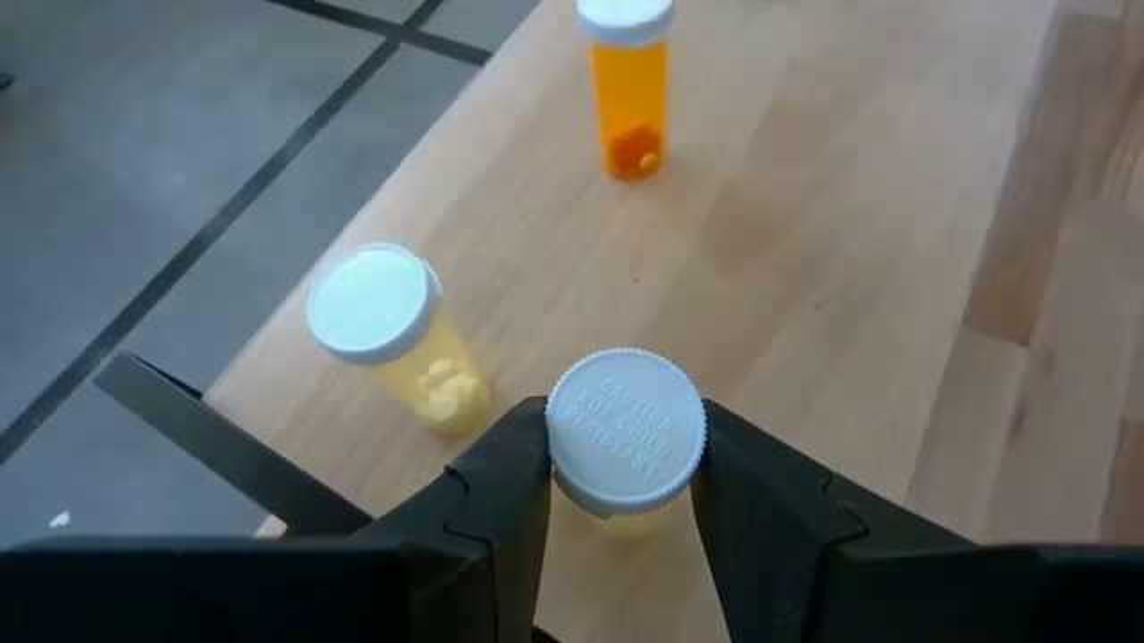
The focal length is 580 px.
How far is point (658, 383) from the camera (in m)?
0.097
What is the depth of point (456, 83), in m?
1.705
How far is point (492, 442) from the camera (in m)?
0.084
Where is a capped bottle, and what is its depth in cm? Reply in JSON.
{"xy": [624, 425], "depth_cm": 9.4}
